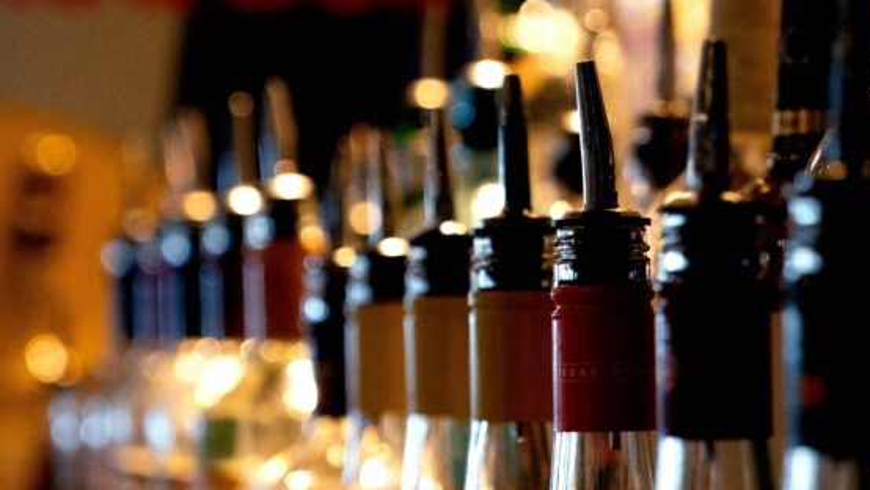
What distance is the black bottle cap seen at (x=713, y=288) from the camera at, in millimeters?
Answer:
804 mm
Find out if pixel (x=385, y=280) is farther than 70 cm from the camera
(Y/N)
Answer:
Y
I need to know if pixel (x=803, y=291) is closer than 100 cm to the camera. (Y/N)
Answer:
Y
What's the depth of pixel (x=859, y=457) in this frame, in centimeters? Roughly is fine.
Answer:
76 cm
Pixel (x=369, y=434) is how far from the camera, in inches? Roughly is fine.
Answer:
49 in
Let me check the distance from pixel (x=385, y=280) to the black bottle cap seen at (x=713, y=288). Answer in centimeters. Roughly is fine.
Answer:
36 cm
